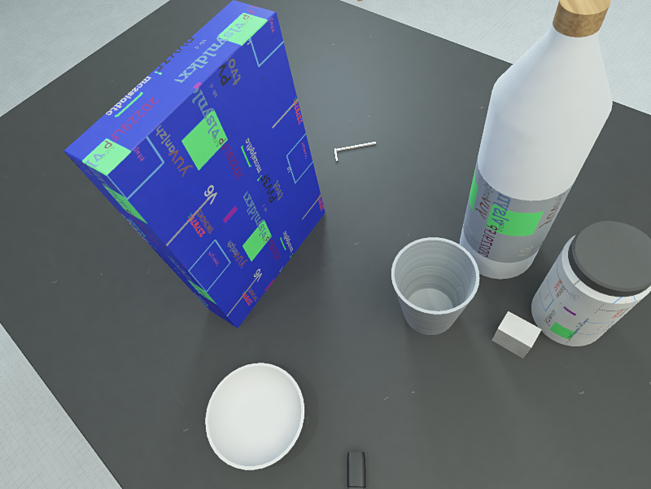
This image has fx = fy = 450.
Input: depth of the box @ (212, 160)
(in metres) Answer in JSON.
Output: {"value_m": 0.383}
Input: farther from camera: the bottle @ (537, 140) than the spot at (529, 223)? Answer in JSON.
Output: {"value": false}
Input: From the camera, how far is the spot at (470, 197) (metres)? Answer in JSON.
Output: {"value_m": 0.472}
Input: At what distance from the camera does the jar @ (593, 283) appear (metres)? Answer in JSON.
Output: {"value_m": 0.376}
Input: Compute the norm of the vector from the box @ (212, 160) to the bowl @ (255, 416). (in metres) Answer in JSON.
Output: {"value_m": 0.276}
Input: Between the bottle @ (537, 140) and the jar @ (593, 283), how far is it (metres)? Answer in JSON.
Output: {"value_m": 0.132}
